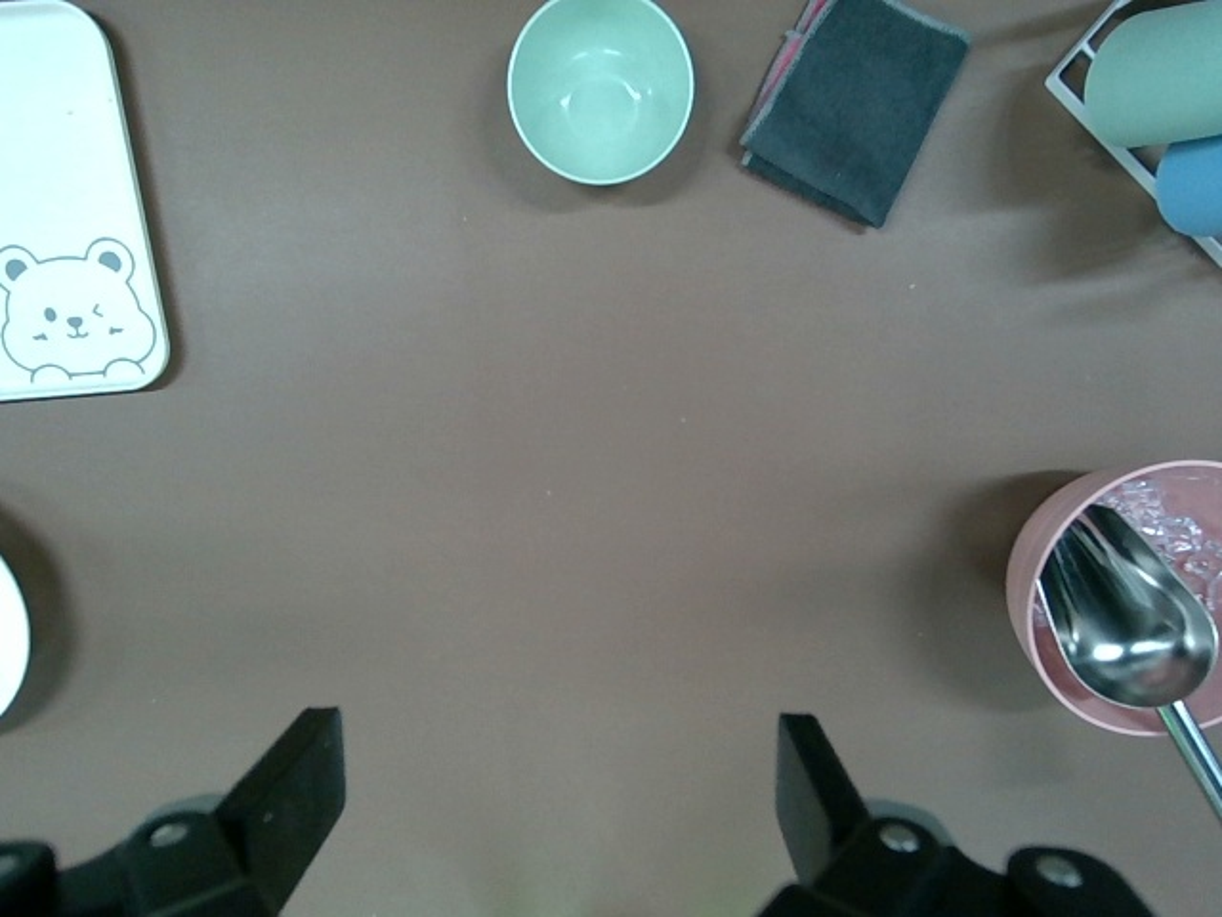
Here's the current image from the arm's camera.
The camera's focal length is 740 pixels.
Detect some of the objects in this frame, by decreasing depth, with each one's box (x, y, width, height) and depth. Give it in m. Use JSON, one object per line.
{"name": "white round dish", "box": [0, 558, 31, 158], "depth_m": 0.560}
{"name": "white bear tray", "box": [0, 0, 168, 401], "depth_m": 0.543}
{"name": "pink bowl", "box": [1006, 460, 216, 276], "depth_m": 0.515}
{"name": "white plastic basket", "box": [1044, 0, 178, 267], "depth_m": 0.512}
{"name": "metal spoon", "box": [1041, 504, 181, 316], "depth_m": 0.507}
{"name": "mint green bowl", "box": [508, 0, 187, 185], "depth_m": 0.505}
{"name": "dark green cloth", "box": [743, 0, 227, 227], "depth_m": 0.503}

